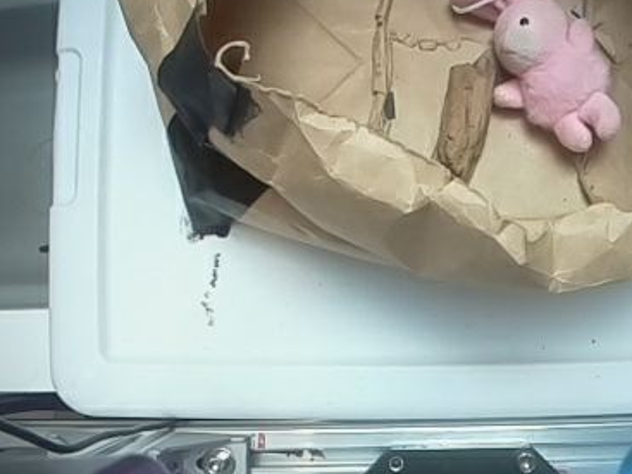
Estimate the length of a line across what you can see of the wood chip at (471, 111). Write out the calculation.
True span ≈ 2.3 cm
Edge pixels: (442, 106), (489, 115)
Span in pixels = sqrt((489 - 442)^2 + (115 - 106)^2) = 48 px
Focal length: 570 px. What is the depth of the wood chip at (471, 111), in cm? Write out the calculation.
Distance from the camera = focal length * true span / span in pixels = 570 * 2.3 / 48 = 27.3 cm
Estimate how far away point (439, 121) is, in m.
0.279
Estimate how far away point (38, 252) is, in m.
0.299
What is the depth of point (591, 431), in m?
0.274
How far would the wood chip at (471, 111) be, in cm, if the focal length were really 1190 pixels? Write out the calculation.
Distance from the camera = focal length * true span / span in pixels = 1190 * 2.3 / 48 = 57.0 cm
